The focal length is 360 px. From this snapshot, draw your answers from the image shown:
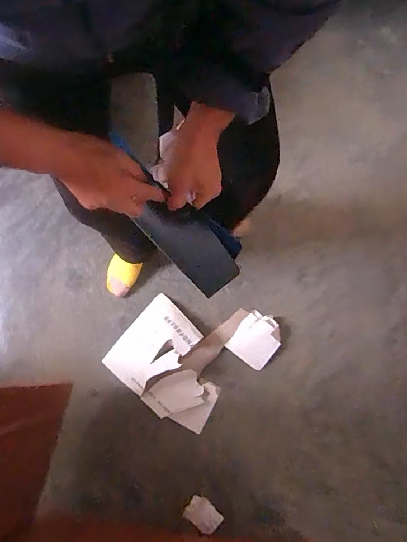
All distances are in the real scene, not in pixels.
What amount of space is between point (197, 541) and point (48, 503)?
14.45 inches

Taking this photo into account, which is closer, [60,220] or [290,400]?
[290,400]

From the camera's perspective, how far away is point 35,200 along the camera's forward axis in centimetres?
113.5

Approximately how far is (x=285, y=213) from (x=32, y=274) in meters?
0.796

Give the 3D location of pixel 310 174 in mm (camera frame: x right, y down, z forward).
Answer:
(353, -319, 1207)

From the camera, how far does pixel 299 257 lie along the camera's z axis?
3.657 ft

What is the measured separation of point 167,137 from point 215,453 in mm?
835

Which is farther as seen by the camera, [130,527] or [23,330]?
[23,330]

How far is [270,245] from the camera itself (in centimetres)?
111.7

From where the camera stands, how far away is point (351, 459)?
96.7 centimetres

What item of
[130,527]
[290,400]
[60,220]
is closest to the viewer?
[130,527]

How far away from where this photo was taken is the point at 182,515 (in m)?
0.906

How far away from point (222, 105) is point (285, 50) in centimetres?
7.7

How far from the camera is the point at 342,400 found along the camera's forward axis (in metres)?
1.007

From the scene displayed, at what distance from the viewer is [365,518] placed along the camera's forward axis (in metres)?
0.928

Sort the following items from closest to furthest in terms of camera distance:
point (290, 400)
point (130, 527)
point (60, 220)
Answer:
point (130, 527) → point (290, 400) → point (60, 220)

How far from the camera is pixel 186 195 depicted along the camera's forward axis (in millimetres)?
459

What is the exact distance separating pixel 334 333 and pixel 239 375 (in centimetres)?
30.1

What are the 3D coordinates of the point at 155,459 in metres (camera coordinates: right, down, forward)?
(-0.127, 0.496, 0.960)

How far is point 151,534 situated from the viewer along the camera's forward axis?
0.879 m

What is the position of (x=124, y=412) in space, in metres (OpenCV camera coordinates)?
(-0.215, 0.386, 0.996)

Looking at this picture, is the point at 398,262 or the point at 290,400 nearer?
the point at 290,400

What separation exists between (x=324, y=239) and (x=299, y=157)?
10.54 inches
